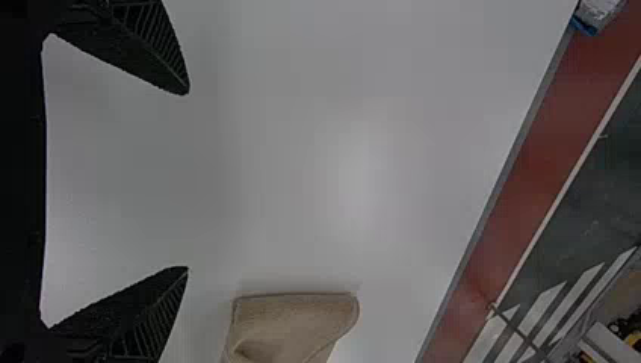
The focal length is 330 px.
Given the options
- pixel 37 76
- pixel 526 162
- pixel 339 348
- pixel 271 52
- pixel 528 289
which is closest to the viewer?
pixel 37 76

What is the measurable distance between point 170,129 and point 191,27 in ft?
0.225

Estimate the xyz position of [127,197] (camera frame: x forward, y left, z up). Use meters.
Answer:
(0.238, 0.141, -0.013)

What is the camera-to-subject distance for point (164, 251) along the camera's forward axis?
275 millimetres

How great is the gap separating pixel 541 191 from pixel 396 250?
100.81 inches

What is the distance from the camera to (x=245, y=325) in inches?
12.81

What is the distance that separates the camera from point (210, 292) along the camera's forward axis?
0.324 meters

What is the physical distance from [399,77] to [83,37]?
0.236m

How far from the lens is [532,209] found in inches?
100.36

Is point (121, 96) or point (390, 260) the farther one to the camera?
point (390, 260)

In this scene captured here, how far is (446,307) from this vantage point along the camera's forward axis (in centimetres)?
280.0

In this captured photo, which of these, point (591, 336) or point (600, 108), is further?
point (591, 336)

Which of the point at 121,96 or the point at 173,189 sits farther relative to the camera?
the point at 173,189

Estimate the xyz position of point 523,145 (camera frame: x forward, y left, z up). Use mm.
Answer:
(2025, -1265, 214)

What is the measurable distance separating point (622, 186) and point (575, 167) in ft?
3.980

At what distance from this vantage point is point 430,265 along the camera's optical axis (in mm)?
500

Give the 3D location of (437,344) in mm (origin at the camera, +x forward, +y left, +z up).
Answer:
(3177, -1143, -1603)

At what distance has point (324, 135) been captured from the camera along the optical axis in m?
0.287

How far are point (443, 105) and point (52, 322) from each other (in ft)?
1.312

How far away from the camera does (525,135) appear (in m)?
1.962

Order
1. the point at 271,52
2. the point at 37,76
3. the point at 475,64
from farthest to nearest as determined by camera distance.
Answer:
the point at 475,64 → the point at 271,52 → the point at 37,76

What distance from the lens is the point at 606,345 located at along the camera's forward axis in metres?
6.039

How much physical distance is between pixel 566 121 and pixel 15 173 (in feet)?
8.682
